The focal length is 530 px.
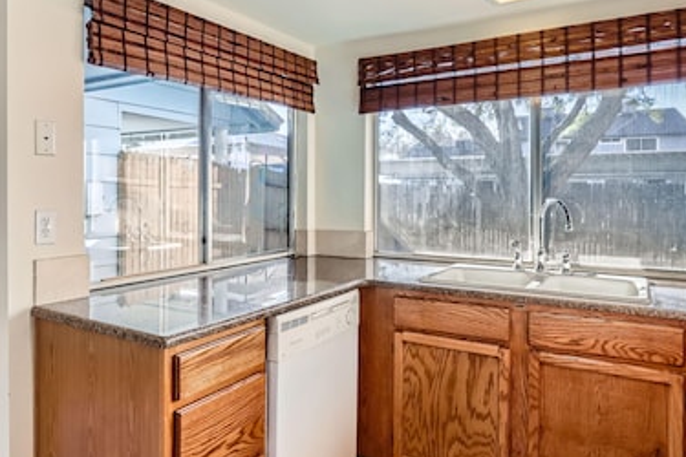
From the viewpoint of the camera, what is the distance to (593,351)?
2.00 metres

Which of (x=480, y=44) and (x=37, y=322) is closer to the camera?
(x=37, y=322)

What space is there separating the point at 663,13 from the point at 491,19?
702 millimetres

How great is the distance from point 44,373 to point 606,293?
2.17m

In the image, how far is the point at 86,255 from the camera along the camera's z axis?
1.85 metres

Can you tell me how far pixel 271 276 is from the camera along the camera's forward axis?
2404 mm

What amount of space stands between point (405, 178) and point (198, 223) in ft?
3.87

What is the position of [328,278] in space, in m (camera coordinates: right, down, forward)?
(-0.07, 0.22, 2.36)

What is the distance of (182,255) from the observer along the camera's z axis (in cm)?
244

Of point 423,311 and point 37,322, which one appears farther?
point 423,311

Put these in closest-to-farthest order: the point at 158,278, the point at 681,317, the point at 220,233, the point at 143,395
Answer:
the point at 143,395 → the point at 681,317 → the point at 158,278 → the point at 220,233

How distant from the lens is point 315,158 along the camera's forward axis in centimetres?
314

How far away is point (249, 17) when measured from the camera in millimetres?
2542

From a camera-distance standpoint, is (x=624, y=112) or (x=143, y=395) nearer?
(x=143, y=395)

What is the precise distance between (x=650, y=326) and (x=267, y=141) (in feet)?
6.53

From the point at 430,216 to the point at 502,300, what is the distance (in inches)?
35.7

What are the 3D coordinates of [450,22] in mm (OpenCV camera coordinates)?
(532, -1033, 2657)

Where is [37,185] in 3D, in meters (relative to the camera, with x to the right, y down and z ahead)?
(-1.01, -0.14, 1.68)

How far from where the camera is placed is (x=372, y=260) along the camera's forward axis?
117 inches

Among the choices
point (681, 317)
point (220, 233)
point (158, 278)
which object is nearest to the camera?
point (681, 317)

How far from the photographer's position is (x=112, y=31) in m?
1.85

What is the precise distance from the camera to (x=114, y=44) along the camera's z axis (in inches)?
73.1

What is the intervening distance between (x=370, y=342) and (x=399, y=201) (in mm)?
928
